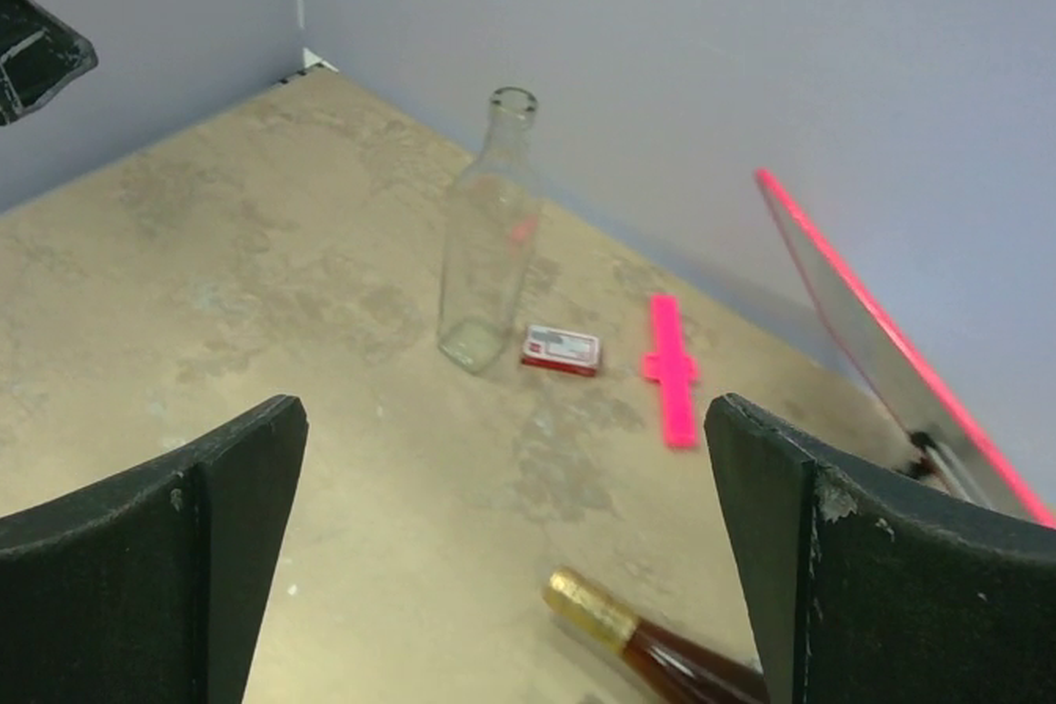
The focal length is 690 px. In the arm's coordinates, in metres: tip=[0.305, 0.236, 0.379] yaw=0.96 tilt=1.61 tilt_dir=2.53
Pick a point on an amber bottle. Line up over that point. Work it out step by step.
Amber bottle: pixel (687, 671)
Spot straight below the gripper: below the picture
Offset right in the picture ≈ 0.146 m
Offset up in the picture ≈ 0.030 m
Picture right, in the arm's axes = (cos(yaw), sin(yaw)) = (cos(0.96), sin(0.96)) = (0.574, 0.819)
Picture up, in the arm's axes = (-sin(yaw), cos(yaw)) = (-0.819, 0.574)
Move = offset right × picture right + offset up × picture up = 0.146 × (0.574, 0.819) + 0.030 × (-0.819, 0.574) = (0.059, 0.137) m
Target = tip + move = (0.305, 0.236) + (0.059, 0.137) = (0.364, 0.373) m
Distance to move = √(0.059² + 0.137²) = 0.149 m
Lined up before the move (within 0.02 m)? 0.149 ≥ 0.02, so no
